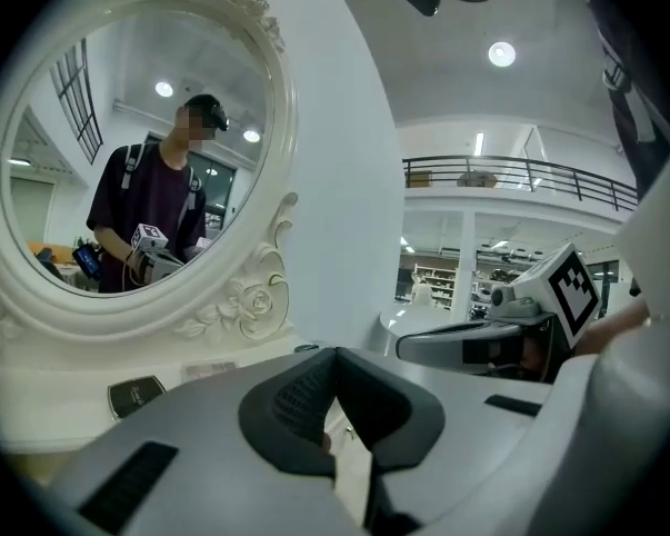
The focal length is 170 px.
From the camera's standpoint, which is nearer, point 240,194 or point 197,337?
point 197,337

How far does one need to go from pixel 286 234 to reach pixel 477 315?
3760 mm

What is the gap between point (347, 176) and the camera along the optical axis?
56.8cm

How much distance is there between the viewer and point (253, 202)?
273 mm

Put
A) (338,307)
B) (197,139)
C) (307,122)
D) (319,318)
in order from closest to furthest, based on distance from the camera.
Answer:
(197,139) < (307,122) < (319,318) < (338,307)

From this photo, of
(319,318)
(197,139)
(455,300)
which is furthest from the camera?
(455,300)

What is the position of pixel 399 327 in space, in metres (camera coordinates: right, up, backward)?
(0.363, -0.336, -0.888)

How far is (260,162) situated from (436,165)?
4153 mm

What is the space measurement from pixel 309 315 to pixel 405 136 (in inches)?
216.10

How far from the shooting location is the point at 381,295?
3.771 feet

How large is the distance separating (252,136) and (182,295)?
33.0cm

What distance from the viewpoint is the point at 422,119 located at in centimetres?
329.2

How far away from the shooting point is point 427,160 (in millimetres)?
3116

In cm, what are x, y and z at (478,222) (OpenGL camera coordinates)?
(294.5, 92.3, -279.7)

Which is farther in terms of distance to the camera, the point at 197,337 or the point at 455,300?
the point at 455,300

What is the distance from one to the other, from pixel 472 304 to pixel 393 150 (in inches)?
122.26

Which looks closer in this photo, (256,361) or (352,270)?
(256,361)

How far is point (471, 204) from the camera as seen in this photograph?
2.54 m

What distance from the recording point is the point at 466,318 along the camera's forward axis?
255.7 centimetres

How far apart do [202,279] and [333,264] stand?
1.335ft

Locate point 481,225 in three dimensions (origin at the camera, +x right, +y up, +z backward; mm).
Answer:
(3086, 899, -2840)

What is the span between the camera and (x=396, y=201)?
4.168 feet

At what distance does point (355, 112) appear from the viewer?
557 millimetres
